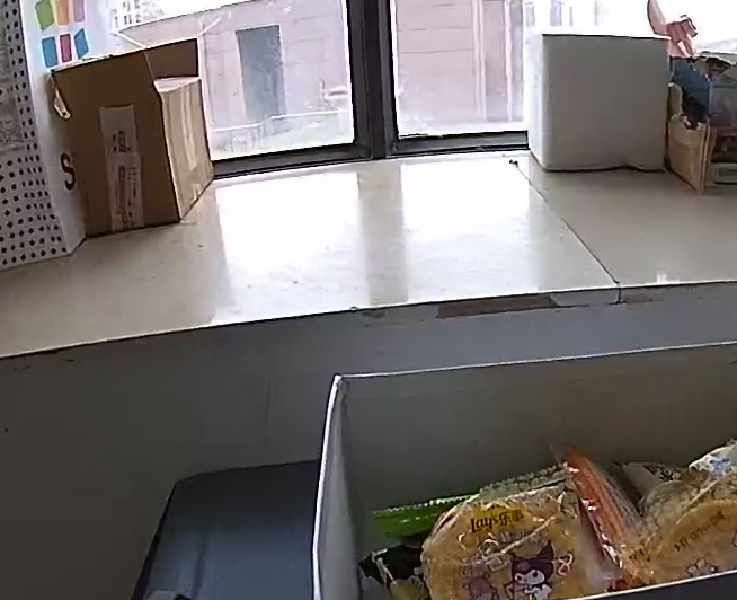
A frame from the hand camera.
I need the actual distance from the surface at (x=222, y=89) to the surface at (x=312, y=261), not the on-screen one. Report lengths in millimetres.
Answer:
Roughly 519 millimetres in a straight line.
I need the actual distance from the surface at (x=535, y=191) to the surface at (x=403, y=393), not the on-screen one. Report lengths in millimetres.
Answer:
Roughly 416 millimetres in a straight line.
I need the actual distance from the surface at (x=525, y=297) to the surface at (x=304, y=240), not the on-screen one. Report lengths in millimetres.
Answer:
Roughly 258 millimetres in a straight line.
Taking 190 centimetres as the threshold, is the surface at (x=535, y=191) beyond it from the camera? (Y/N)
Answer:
N.
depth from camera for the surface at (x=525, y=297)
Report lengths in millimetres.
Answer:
Roughly 514 millimetres.
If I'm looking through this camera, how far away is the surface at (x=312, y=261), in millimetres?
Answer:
About 627 millimetres.
